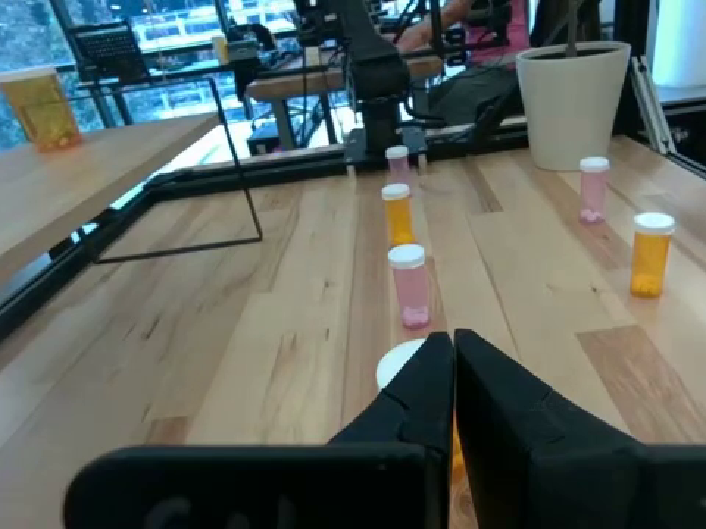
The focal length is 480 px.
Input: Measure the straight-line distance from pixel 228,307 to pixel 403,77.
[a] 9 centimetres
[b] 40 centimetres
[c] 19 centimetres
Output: [b] 40 centimetres
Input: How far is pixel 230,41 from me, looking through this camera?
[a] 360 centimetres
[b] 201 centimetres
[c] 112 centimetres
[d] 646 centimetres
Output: [a] 360 centimetres
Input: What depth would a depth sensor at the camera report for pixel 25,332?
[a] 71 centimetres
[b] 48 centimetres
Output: [b] 48 centimetres
